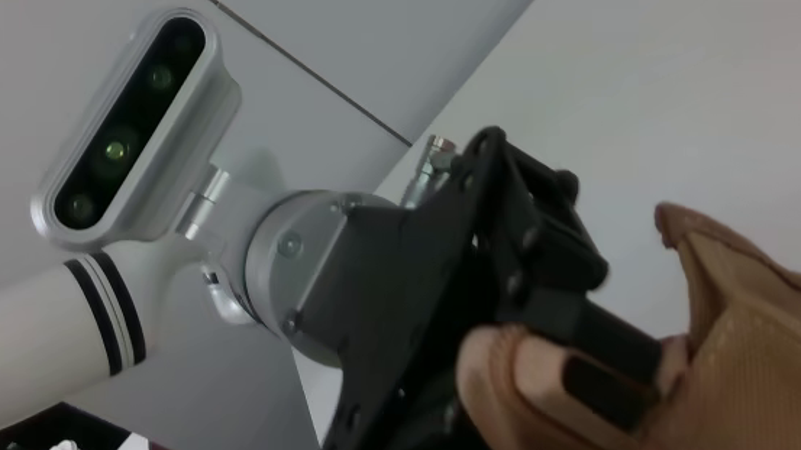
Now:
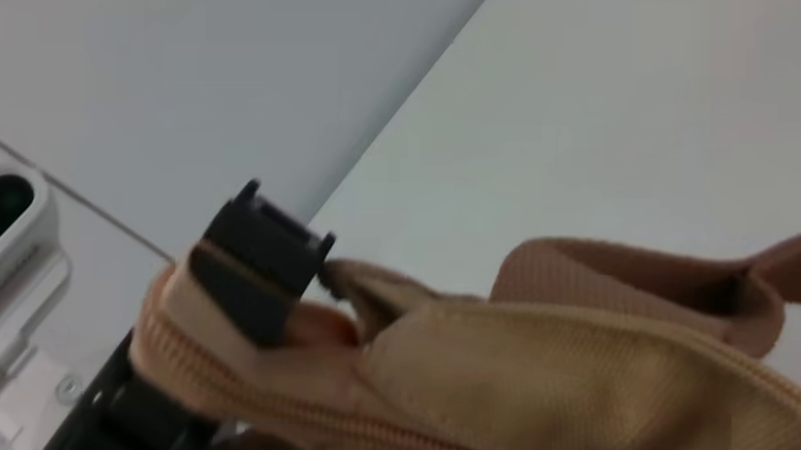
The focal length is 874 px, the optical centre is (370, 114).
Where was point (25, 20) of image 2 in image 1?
out of view
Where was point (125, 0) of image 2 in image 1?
out of view
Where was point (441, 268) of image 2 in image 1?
[617, 113]
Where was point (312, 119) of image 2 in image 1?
out of view
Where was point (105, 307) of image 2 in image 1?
[283, 139]
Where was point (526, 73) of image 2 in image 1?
out of view
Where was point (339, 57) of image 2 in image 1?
out of view
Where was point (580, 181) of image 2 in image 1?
[781, 23]
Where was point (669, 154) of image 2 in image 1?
out of view
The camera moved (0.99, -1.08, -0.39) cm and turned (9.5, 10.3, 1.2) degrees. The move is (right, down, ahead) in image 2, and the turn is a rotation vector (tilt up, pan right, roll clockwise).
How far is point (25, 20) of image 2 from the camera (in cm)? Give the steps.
Match in image 1: out of view, so can't triangulate
Depth ~ 67.1 cm
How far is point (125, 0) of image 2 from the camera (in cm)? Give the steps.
Match in image 1: out of view, so can't triangulate
Depth ~ 70.0 cm
